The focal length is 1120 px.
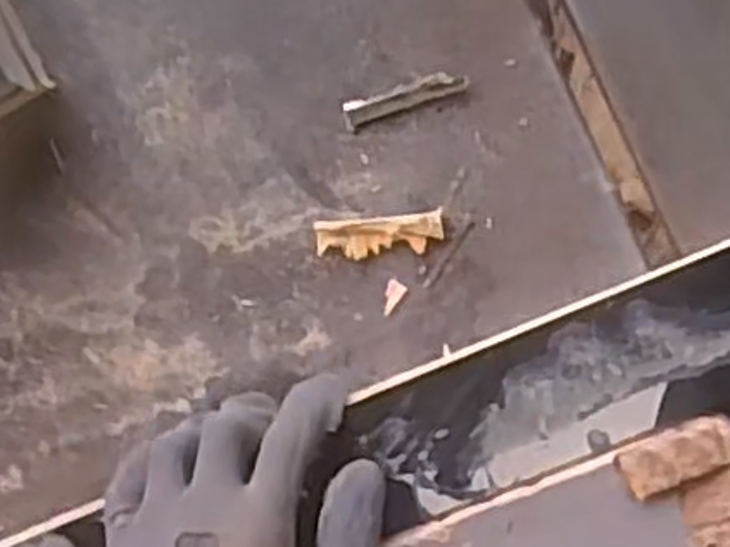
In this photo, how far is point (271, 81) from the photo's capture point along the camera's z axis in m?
0.556

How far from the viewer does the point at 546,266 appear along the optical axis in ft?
1.777

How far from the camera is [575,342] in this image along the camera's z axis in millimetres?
499

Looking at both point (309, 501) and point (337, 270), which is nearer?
point (309, 501)

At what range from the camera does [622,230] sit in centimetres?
53.4

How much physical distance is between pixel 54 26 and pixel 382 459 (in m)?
0.279

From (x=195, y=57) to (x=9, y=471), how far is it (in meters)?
0.237

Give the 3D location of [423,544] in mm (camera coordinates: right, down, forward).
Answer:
(26, 120, 501)

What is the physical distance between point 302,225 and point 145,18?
0.438 feet

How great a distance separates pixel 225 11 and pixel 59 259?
0.154 meters

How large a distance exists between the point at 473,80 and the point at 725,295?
0.157 metres

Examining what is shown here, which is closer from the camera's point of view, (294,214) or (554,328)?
(554,328)

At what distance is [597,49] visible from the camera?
536 mm

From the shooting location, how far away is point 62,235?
58.0cm

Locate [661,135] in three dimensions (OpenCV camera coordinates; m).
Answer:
(0.142, -0.066, 0.531)

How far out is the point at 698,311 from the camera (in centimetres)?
49.0

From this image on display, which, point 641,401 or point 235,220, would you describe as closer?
point 641,401

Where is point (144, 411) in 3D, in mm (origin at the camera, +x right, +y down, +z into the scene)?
(-113, 70, 577)

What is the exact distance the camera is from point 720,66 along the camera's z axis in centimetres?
52.4

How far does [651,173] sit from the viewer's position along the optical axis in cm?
53.7

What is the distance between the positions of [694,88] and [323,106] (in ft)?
0.587
